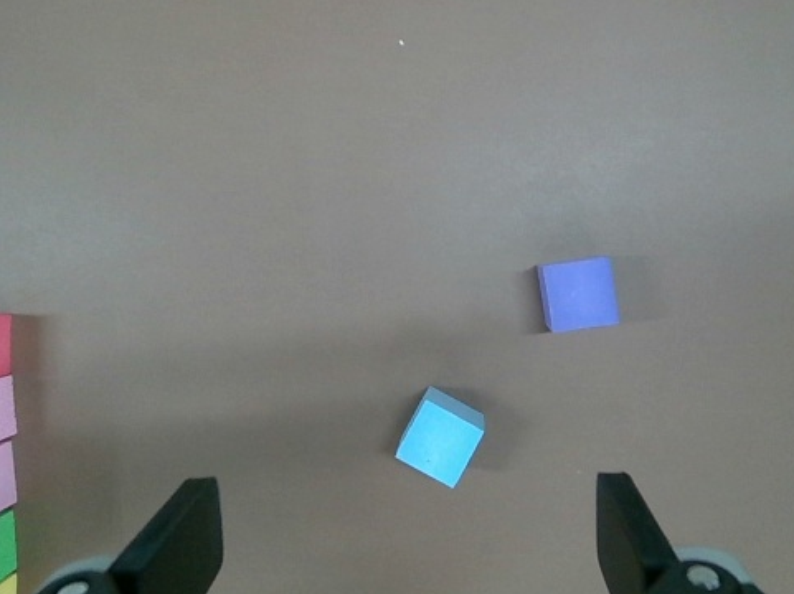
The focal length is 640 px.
1. Sideways adjustment for the blue block at (x=444, y=431) in mm? Use signs: + is right.
9
2. Forward distance along the tool axis, fingertips to the blue block at (x=444, y=431) in mm?
388
